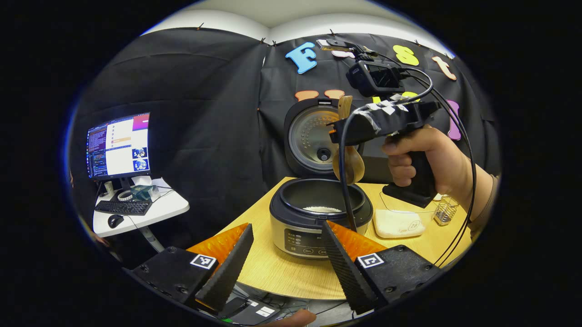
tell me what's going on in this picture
a wide round view shows gripper jaws in front of an open rice cooker on a wooden table, with a hand holding a black device with cables on the right and a computer desk on the left.
which one closer to camera, point <408, 143> or point <260, 57>?
point <408, 143>
how far between the table at pixel <282, 268> and the open rice cooker at pixel <320, 213>
(in mm) No need to be exact.
173
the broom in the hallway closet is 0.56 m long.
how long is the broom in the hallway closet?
the broom in the hallway closet is 0.56 m long.
How far is it from point <328, 165> over to the wall at pixel <200, 100> (mm)? No need to be exact.
782
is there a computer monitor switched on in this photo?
yes, there's a monitor switched on over on the left.
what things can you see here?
i can see an open rice cooker, a wooden table, a monitor, a keyboard, a mouse, a hand holding a black device, gripper jaws and colourful letters on a black cloth.
Find which of the table at pixel <282, 268> and the wall at pixel <200, 100> lies farther from the camera.
wall
